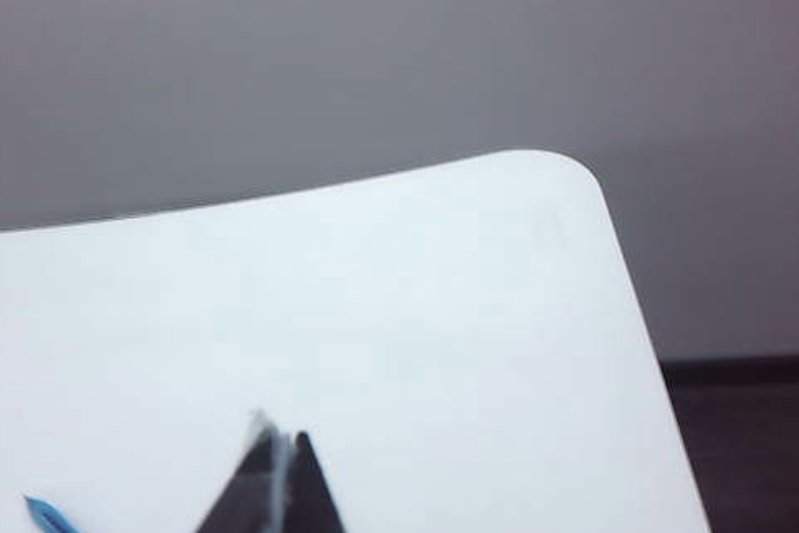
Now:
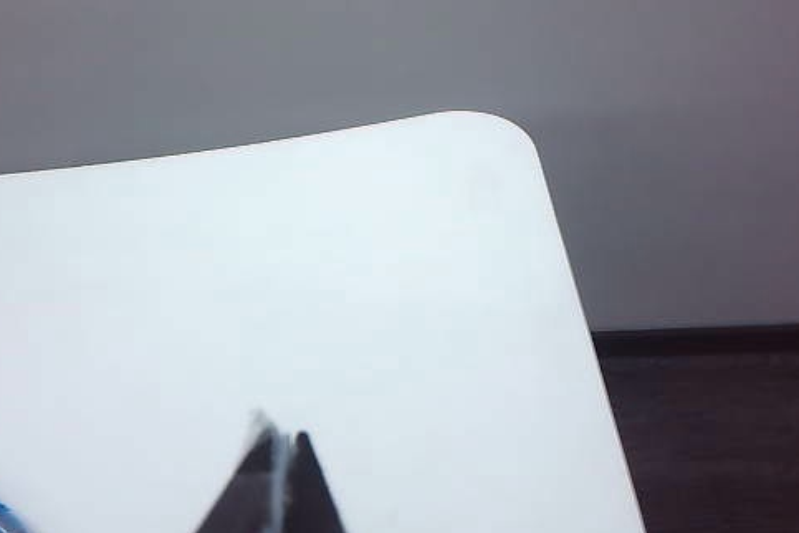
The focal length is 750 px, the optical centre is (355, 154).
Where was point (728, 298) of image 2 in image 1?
out of view
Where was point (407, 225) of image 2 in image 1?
[474, 264]
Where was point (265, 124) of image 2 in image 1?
[325, 160]
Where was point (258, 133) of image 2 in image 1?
[318, 168]
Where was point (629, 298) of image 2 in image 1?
[699, 327]
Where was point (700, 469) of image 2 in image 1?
[781, 503]
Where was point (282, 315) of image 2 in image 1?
[355, 355]
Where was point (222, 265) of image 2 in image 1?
[295, 306]
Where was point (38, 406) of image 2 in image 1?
[128, 446]
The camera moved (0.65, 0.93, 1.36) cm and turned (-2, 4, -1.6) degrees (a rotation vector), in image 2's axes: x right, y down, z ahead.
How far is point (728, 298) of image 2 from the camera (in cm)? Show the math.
In image 1: out of view, so can't triangulate
Depth by eye ≈ 102.0 cm
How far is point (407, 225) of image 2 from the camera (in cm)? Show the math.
In image 1: (474, 264)
Lens distortion: small
Without the rotation = (474, 264) rotated by (2, -4, 1.6) degrees = (418, 239)
Shift in y = 239 - 225 = 14 px
Pixels from centre = 239 - 154 = 85 px
Depth = (focal length * move down - pixels from centre * move ahead) / shift = (750 * 0.93 - 85 * 1.36) / 14 = (697.5 - 115.6) / 14 = 581.9 / 14 = 41.6 cm
